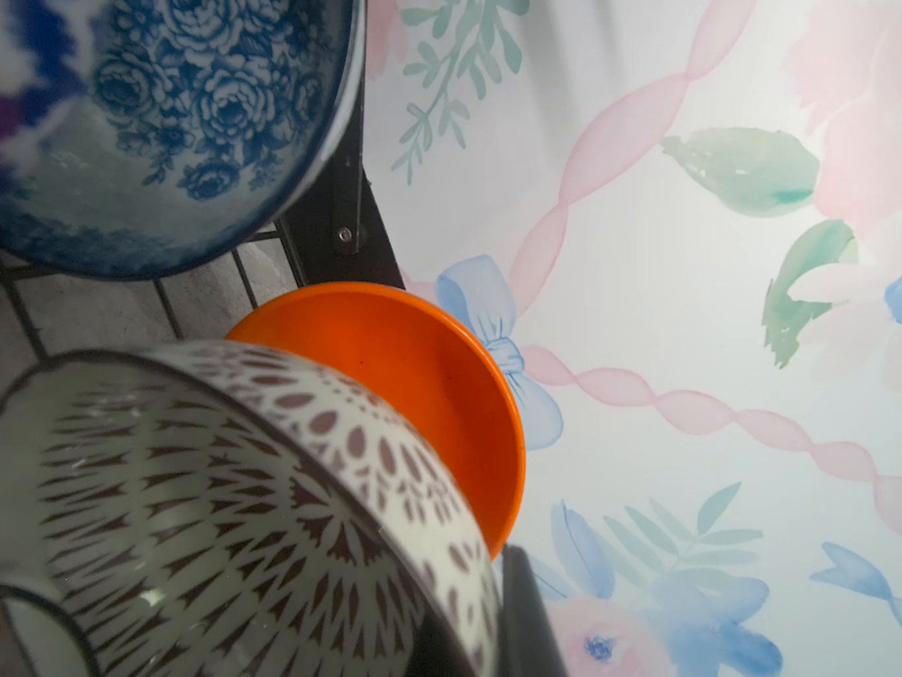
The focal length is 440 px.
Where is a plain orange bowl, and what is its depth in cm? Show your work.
Position in the image: (369, 331)
Opposite edges: (296, 291), (524, 479)
Span in the image = √((524 - 296)² + (479 - 291)²) = 296 px
True span ≈ 9.2 cm
Distance = focal length × true span / span in the image = 440 × 9.2 / 296 = 13.7 cm
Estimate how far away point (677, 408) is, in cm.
30.7
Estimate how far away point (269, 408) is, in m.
0.06
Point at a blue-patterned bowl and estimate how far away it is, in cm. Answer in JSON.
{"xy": [203, 131], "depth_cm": 13.6}
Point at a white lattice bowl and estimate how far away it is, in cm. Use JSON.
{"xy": [216, 500], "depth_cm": 12.1}
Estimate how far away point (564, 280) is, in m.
0.30
